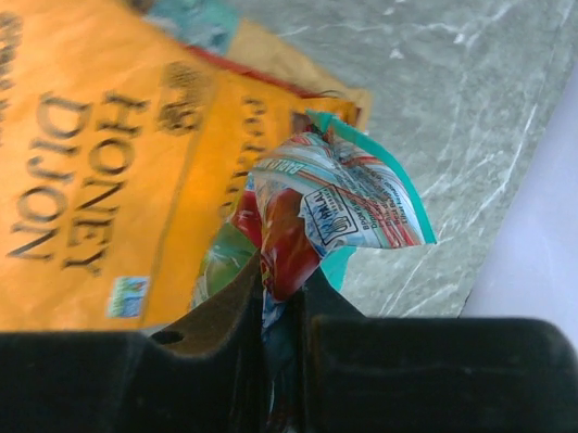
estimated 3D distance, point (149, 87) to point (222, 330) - 15.0 centimetres
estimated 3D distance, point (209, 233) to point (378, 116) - 18.4 centimetres
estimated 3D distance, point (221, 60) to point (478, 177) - 32.0 centimetres
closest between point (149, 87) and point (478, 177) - point (149, 87)
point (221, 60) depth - 25.2 centimetres
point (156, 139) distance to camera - 20.8 centimetres
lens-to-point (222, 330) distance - 8.1 centimetres
